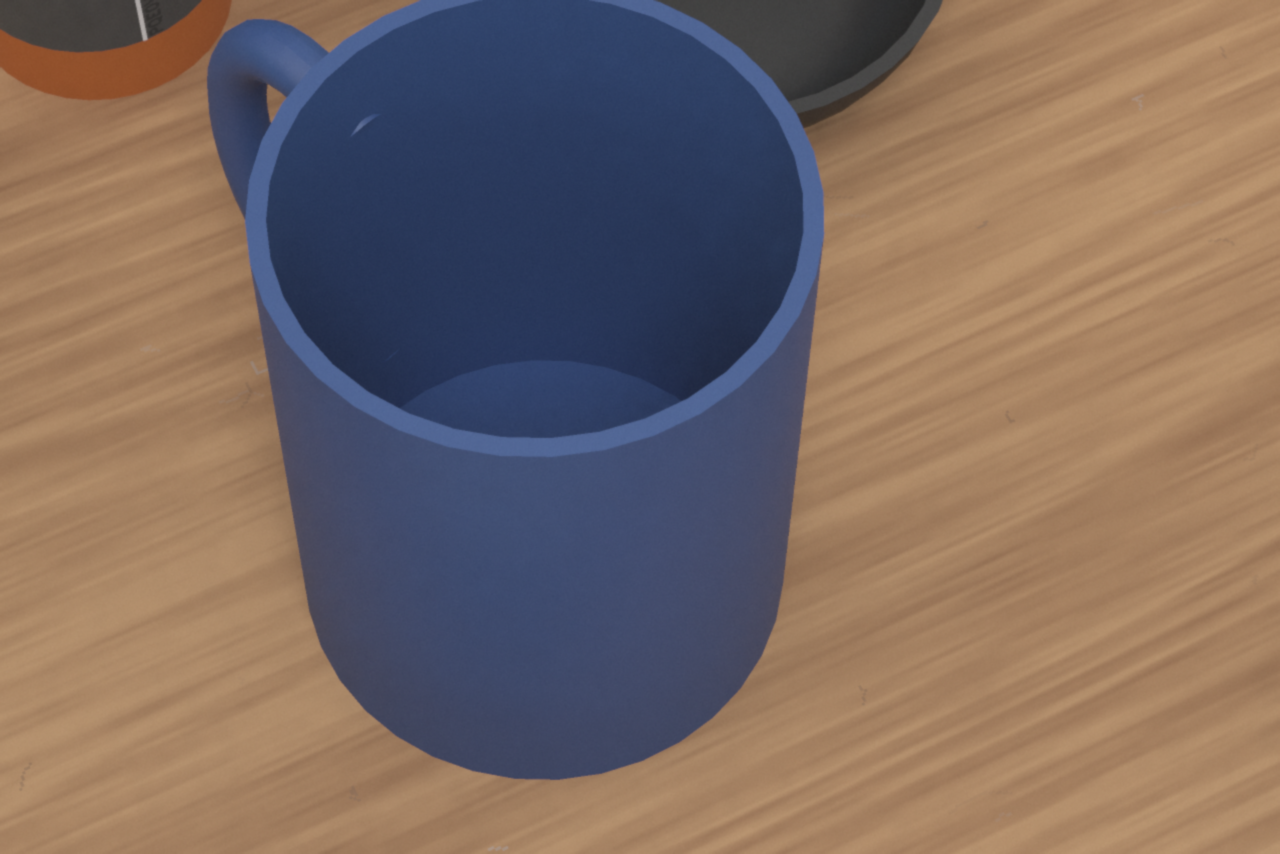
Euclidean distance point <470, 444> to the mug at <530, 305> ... 117 millimeters
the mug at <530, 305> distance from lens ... 537 millimeters
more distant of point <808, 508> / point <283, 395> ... Point <808, 508>
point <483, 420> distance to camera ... 546 millimeters
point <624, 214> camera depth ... 508 millimeters
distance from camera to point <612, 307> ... 534 millimeters
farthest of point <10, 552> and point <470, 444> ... Point <10, 552>
